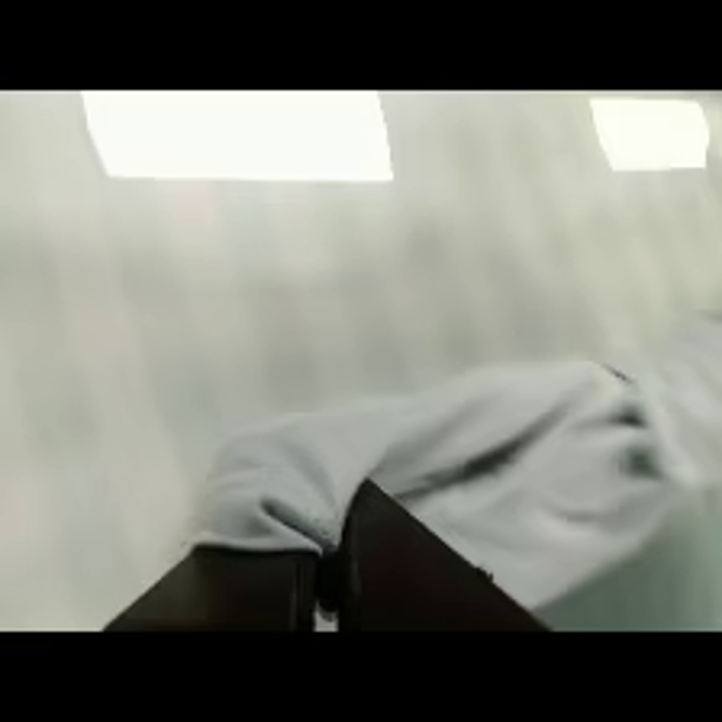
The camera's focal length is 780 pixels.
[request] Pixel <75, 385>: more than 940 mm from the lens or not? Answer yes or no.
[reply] no
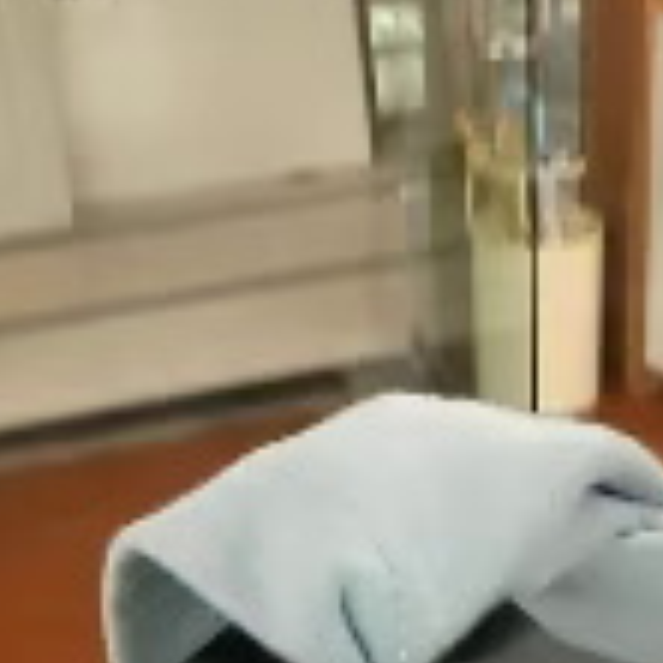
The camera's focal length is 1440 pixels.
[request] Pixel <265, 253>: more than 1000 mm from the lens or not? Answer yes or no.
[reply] yes
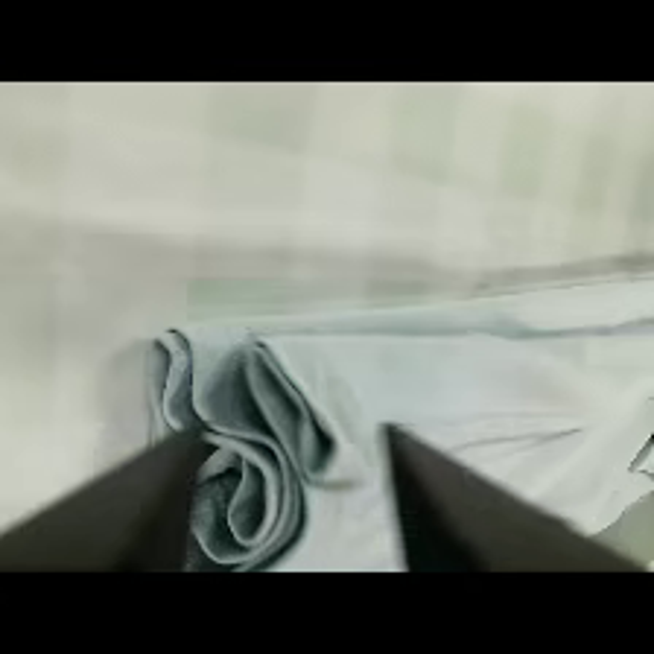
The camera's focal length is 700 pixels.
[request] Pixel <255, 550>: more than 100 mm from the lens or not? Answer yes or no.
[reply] yes
